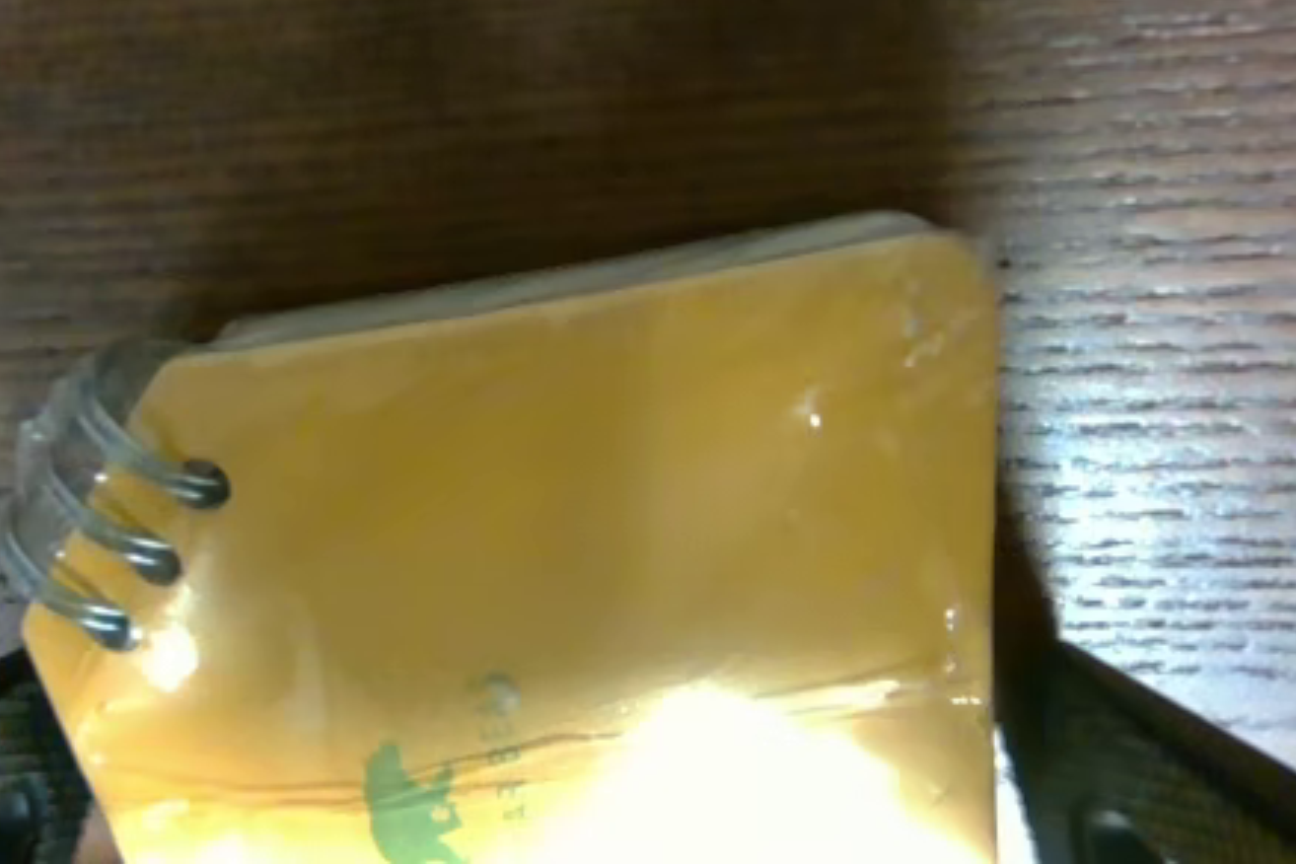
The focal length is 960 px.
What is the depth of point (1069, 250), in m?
0.079
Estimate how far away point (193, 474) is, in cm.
7.2
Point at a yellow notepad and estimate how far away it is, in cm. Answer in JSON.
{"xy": [563, 611], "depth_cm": 7.3}
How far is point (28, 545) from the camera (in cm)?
7.5
